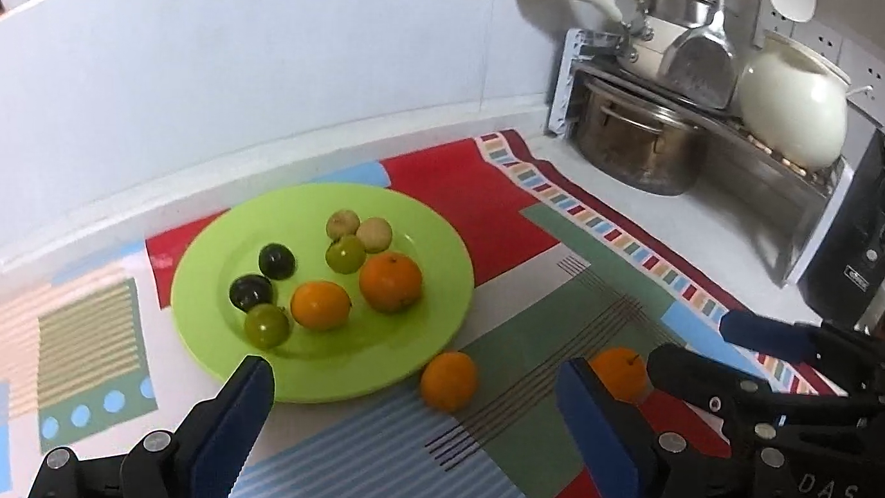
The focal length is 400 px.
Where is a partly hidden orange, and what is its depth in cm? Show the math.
Pixel: (449, 376)
Opposite edges: (436, 409), (464, 353)
Size in the image = sqrt((464 - 436)^2 + (409 - 353)^2) = 63 px
Actual size ≈ 3.5 cm
Depth = focal length * actual size / size in the image = 400 * 3.5 / 63 = 22.2 cm
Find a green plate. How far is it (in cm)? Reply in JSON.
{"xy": [356, 358], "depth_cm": 22.6}
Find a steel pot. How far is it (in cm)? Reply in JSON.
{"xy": [628, 135], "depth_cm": 41.3}
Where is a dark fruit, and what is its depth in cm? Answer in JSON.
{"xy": [253, 289], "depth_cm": 24.1}
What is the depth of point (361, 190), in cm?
35.1
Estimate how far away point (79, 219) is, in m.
0.251
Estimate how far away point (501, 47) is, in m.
0.424
